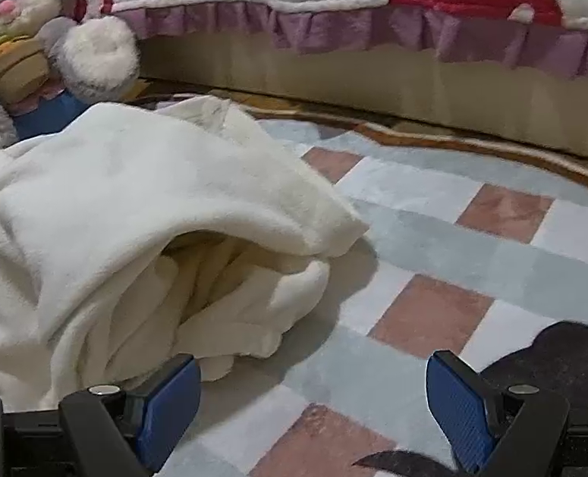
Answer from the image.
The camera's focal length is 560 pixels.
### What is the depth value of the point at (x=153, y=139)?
approx. 350 millimeters

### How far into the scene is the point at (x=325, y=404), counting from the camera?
approx. 367 millimeters

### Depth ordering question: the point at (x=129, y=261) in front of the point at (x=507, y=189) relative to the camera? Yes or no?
yes

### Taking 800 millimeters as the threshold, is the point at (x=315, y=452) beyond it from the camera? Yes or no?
no

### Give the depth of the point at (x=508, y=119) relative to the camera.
approx. 535 millimeters

